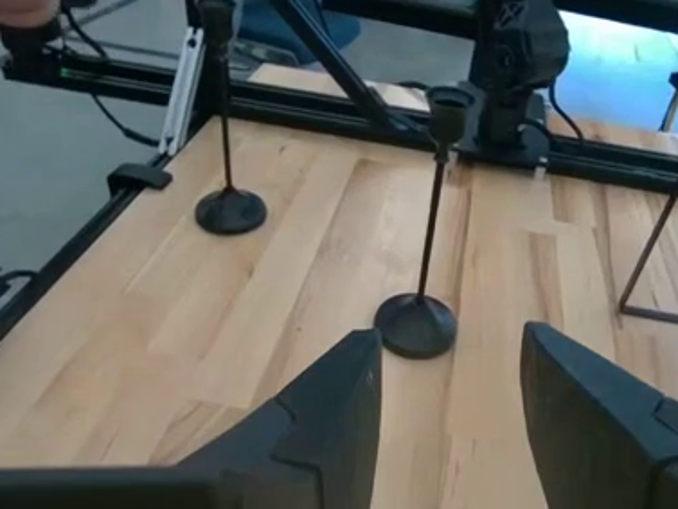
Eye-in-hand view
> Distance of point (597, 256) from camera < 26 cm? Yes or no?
no
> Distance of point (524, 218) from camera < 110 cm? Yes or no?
yes
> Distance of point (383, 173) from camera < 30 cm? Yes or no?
no
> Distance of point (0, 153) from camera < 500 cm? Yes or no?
yes
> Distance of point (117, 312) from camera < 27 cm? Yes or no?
no
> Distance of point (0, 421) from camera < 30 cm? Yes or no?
no
